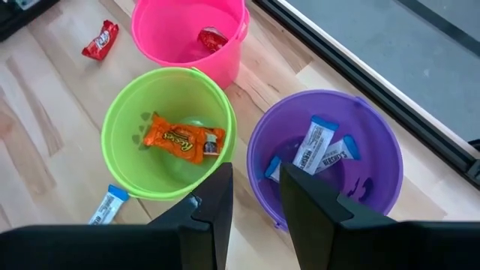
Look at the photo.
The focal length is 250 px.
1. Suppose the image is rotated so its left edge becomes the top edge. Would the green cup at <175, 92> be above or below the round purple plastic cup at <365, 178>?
above
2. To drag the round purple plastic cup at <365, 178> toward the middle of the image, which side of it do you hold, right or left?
left
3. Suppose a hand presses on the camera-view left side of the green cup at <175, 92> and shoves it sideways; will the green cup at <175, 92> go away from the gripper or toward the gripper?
toward the gripper
